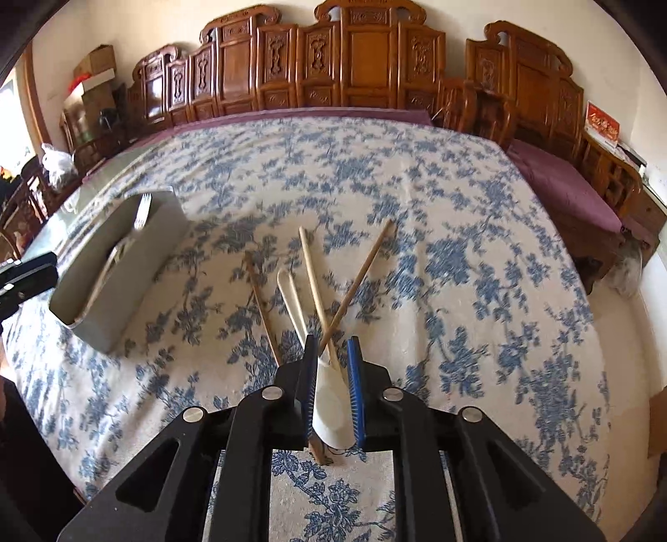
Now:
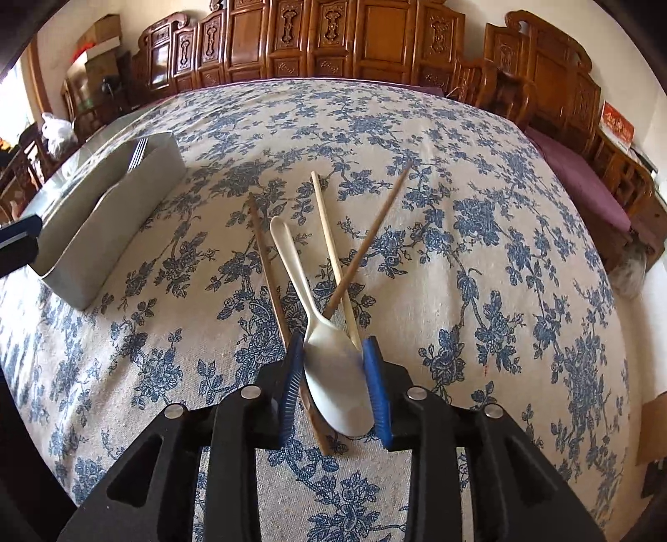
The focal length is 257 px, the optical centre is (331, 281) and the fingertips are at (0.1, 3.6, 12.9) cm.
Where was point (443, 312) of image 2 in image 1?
[410, 350]
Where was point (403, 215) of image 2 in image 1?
[379, 264]
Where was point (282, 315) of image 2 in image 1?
[280, 358]
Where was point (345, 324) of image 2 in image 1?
[330, 363]
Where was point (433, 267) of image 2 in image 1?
[403, 312]
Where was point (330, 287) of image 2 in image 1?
[317, 334]
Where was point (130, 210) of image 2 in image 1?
[142, 267]
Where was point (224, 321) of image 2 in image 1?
[232, 365]
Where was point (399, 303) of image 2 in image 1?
[373, 345]
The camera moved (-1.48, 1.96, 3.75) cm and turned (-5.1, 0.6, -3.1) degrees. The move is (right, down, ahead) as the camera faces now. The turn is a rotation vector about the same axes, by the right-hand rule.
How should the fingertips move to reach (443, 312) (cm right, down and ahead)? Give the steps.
In image 1: (410, 350)
Lens distortion: small
With the camera's turn undone = (410, 350) rotated by (5.1, -0.6, 3.1) degrees = (402, 330)
Parallax in x = 402 - 443 = -41 px
Pixels from centre = 402 - 331 = 71 px
Depth = (focal length * move right - pixels from centre * move ahead) / parallax = (257 * (-1.48) - 71 * 3.75) / (-41) = (-380.36 - 266.25) / (-41) = -646.61 / (-41) = 15.8 cm
Right of the camera ≈ 7.4 cm
Down from the camera ≈ 2.0 cm
Offset = (right, down, depth) - fingertips = (7.4, 2.0, 15.8) - (0.1, 3.6, 12.9) = (7.3, -1.6, 2.9) cm
Would the fingertips close on that exact spot? no
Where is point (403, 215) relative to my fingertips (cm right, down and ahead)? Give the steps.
In image 1: (379, 264)
Lens distortion: too large to triangulate
Depth ≈ 20.0 cm
Right of the camera ≈ 5.8 cm
Down from the camera ≈ -5.4 cm
Offset = (right, down, depth) - fingertips = (5.8, -5.4, 20.0) - (0.1, 3.6, 12.9) = (5.7, -9.0, 7.1) cm
Would the fingertips close on that exact spot? no
